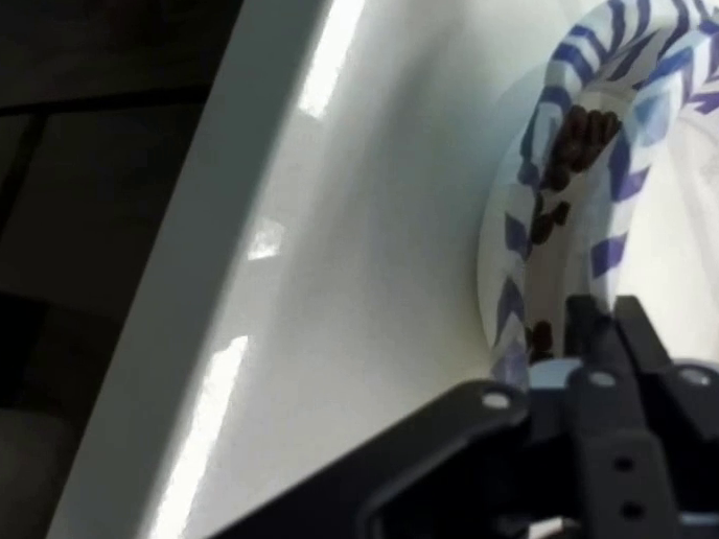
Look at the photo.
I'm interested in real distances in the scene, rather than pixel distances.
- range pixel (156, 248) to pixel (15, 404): 4 inches
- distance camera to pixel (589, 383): 5 inches
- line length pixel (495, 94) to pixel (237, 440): 4 inches
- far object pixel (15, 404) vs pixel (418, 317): Pixel (15, 404)
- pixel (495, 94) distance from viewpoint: 8 inches
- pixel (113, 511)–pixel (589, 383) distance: 4 inches
